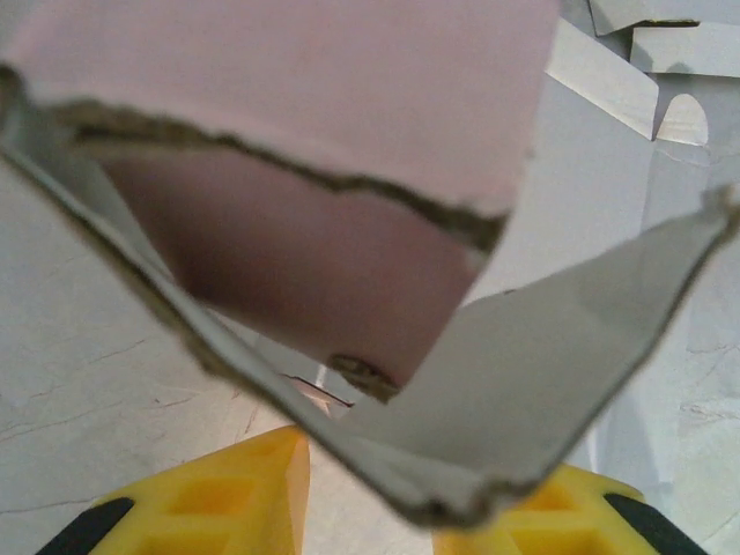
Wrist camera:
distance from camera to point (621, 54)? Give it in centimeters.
Approximately 26.1 centimeters.
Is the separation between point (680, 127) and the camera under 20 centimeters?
No.
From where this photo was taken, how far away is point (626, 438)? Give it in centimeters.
20.4 centimeters, roughly.
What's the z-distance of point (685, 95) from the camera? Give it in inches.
It's about 10.7 inches away.
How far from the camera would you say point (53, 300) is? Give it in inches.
Point (53, 300) sits about 5.6 inches away.
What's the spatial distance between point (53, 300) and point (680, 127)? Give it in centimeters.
The distance is about 32.4 centimeters.
